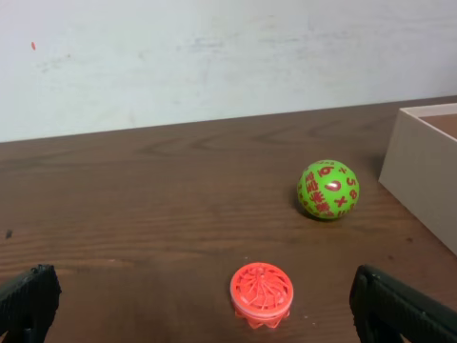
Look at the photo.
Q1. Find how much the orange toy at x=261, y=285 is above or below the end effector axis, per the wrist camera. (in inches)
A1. down by 5.0

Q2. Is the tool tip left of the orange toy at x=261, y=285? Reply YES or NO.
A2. YES

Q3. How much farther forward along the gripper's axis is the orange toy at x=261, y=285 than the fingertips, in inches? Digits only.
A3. 4.8

